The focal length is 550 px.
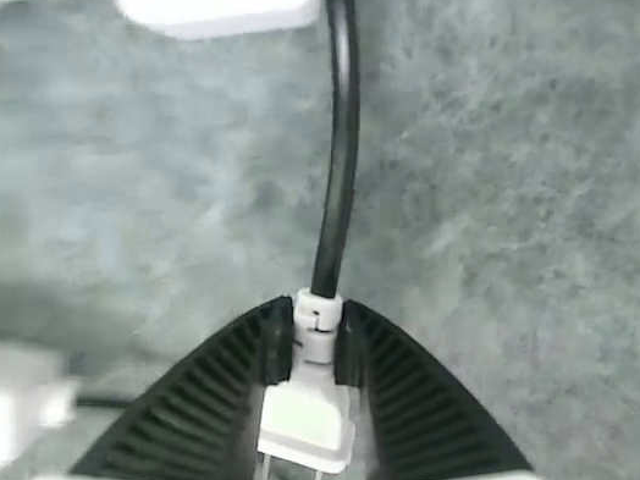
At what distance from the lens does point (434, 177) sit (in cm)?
12.1

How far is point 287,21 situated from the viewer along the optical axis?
0.310ft

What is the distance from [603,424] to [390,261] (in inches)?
2.96

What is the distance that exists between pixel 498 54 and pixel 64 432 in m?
0.146

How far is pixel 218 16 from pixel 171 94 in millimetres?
33

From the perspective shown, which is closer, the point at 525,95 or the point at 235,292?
the point at 525,95

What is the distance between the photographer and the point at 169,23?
91mm

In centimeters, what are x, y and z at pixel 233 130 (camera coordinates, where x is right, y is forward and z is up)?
(-1.9, 12.0, 2.4)

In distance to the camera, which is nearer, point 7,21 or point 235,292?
point 7,21

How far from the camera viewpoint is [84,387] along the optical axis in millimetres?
149

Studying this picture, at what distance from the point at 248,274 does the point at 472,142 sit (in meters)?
0.060

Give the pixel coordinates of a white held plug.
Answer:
(303, 418)

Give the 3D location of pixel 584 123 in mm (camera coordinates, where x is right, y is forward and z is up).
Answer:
(56, 114, 25)

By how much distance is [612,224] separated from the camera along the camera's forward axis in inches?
4.82

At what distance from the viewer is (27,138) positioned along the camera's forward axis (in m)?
0.123

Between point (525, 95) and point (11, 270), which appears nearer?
point (525, 95)

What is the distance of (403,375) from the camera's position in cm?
10.0

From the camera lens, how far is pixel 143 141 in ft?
0.400
